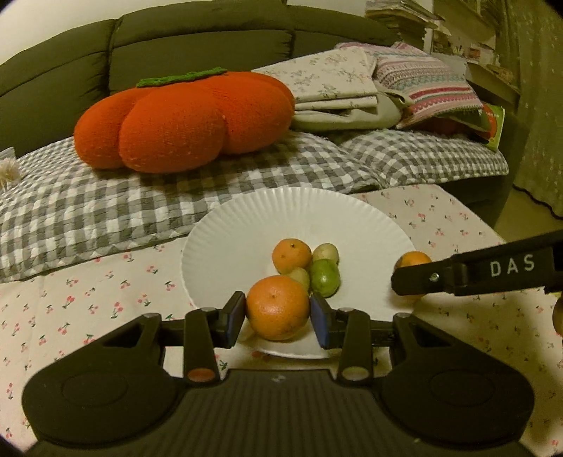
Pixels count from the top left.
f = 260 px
Query: Work out how far the point at (218,229) is from the camera's viewpoint.
Result: 25.9cm
Query: Need depth of the point at (386,85) from the camera.
Result: 51.7cm
Query: Which one is farther, camera-wise: the point at (133,85) or the point at (282,375)?
Result: the point at (133,85)
Query: Compute the depth of the point at (274,203) in camera coordinates.
Result: 30.0cm
Query: Distance from the point at (218,229) to the point at (282,375)?
Result: 21.2cm
Query: From the camera's viewpoint, is the point at (221,140) closer in than the point at (445,154)?
Result: yep
Query: What is the distance between the point at (445,154) and the point at (386,85), measured point to point?
Result: 22.0cm
